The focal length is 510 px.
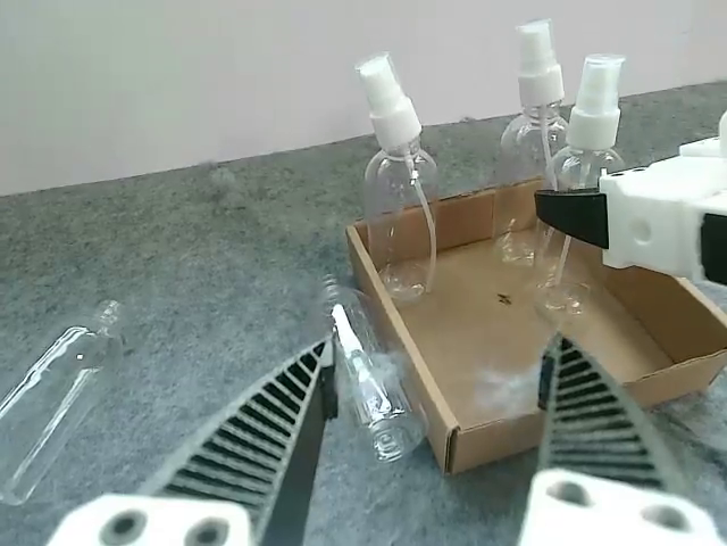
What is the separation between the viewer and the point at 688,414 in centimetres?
25.6

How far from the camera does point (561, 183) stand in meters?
0.279

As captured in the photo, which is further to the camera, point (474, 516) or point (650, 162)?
point (650, 162)

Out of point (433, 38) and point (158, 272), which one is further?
point (433, 38)

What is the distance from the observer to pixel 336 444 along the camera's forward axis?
255mm

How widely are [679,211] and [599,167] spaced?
92mm

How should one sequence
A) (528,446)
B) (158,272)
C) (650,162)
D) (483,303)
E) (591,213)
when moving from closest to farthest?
(591,213)
(528,446)
(483,303)
(158,272)
(650,162)

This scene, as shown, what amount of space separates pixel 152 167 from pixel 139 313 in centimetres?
17.3

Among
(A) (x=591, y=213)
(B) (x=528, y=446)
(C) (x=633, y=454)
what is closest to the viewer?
(C) (x=633, y=454)

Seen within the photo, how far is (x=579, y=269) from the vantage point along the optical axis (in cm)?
33.3

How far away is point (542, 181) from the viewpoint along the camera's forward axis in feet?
0.987

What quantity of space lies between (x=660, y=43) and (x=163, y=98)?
446 millimetres

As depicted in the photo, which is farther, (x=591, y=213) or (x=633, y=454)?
(x=591, y=213)

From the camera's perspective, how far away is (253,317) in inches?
12.60

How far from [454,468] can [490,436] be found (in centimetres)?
2.6

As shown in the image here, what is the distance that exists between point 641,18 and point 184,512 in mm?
535

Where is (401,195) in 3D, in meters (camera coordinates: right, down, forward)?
(0.021, -0.042, 0.280)

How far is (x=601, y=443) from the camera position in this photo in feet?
0.288

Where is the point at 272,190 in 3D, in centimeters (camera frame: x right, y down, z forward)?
(-7.5, -6.7, 42.2)

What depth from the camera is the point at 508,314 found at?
310mm

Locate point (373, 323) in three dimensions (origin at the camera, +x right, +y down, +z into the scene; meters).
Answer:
(0.006, 0.030, 0.296)

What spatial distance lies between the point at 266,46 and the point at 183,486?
1.280 ft

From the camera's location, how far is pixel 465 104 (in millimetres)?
470
